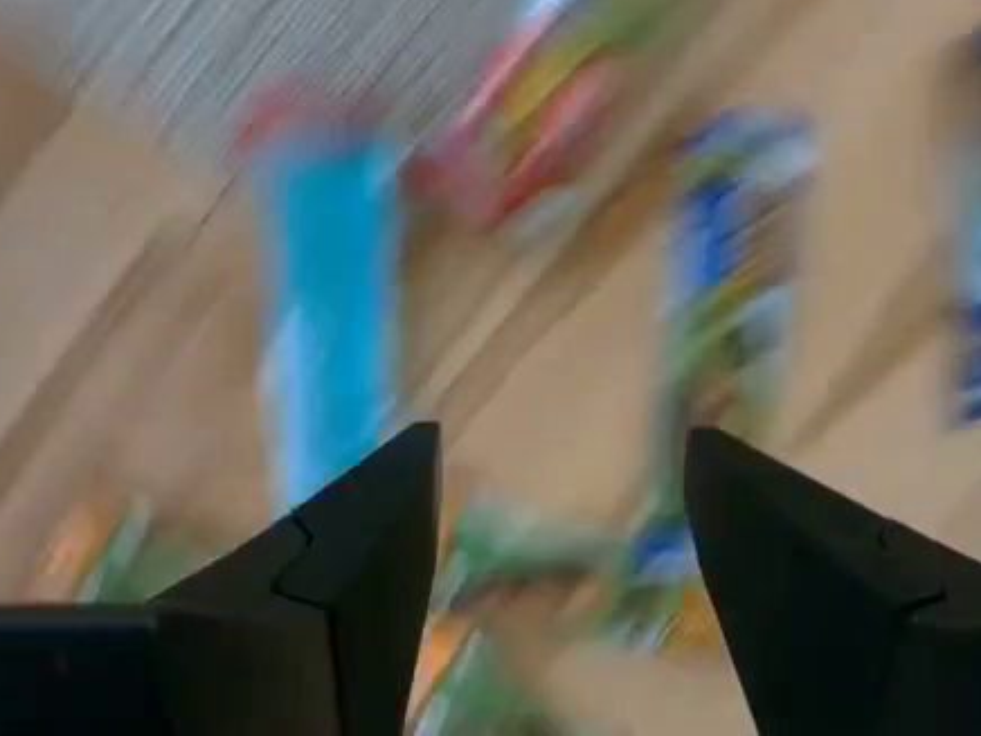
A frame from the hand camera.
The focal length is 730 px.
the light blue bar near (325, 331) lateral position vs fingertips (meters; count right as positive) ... -0.062
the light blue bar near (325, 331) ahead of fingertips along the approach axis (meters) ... 0.095
